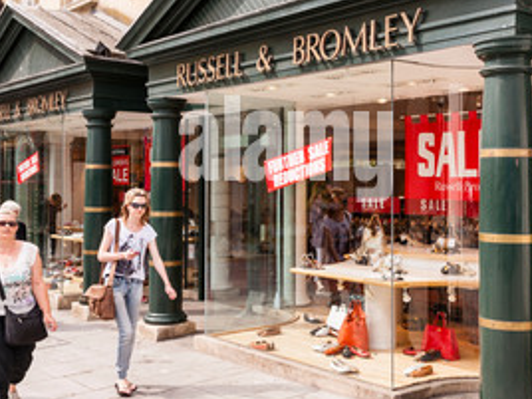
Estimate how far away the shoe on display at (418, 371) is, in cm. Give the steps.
Edges: (403, 371), (433, 370)
Actual span ≈ 27.5 cm
Span in the image = √((433 − 403)² + (371 − 370)²) = 30 px
Focal length ≈ 730 px
Depth = focal length × actual span / span in the image = 730 × 27.5 / 30 = 669.2 cm
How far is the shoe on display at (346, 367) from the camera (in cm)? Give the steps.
Edges: (331, 360), (356, 374)
Actual span ≈ 27.9 cm
Span in the image = √((356 − 331)² + (374 − 360)²) = 29 px
Depth = focal length × actual span / span in the image = 730 × 27.9 / 29 = 702.3 cm
